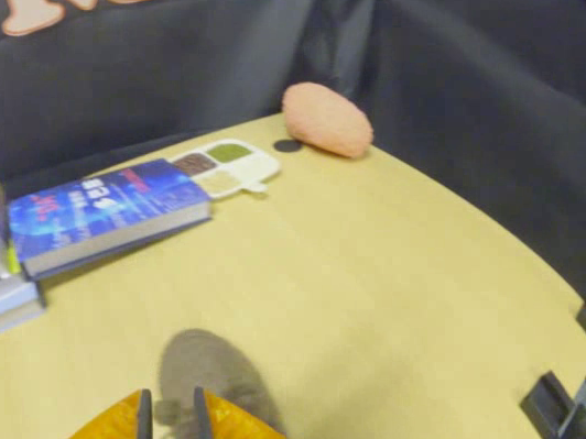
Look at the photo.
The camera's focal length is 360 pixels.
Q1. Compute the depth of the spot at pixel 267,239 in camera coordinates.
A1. Roughly 48 cm.

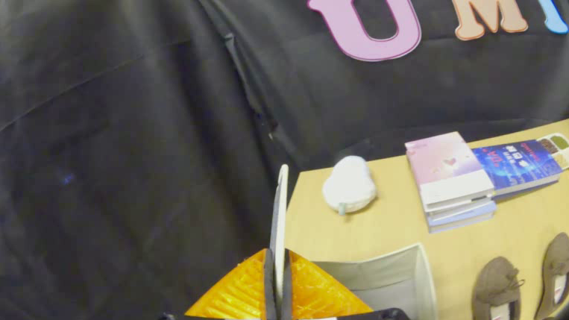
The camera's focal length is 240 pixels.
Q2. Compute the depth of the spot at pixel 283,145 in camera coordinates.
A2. Roughly 93 cm.

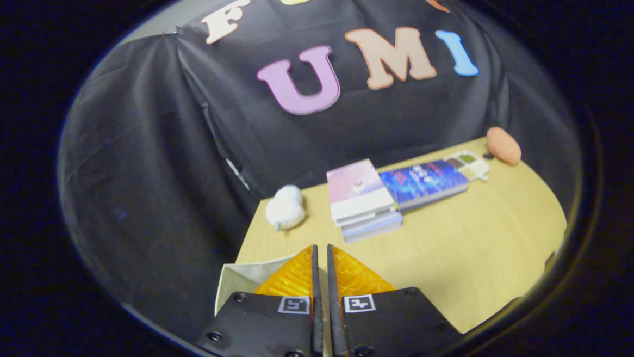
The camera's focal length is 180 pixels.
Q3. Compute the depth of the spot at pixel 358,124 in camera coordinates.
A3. Roughly 73 cm.

